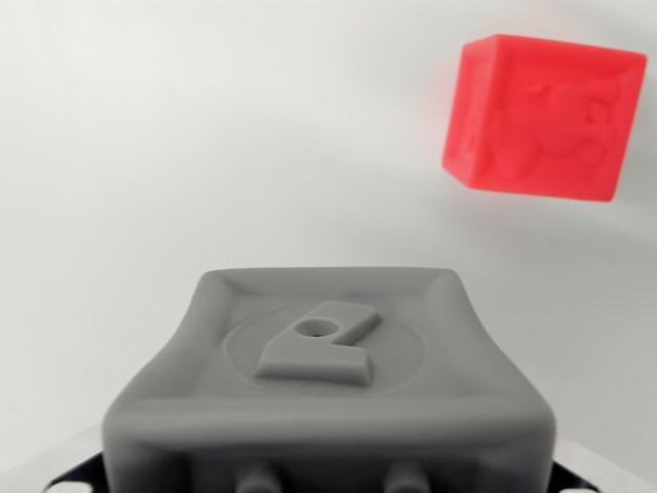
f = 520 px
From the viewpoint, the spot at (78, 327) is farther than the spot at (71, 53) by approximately 0.035 m.
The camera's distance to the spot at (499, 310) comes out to 0.261 m.
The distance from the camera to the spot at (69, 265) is 0.256 m.
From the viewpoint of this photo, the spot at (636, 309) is 0.260 m away.
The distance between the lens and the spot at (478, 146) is 0.190 m.
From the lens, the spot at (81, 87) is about 0.234 m away.
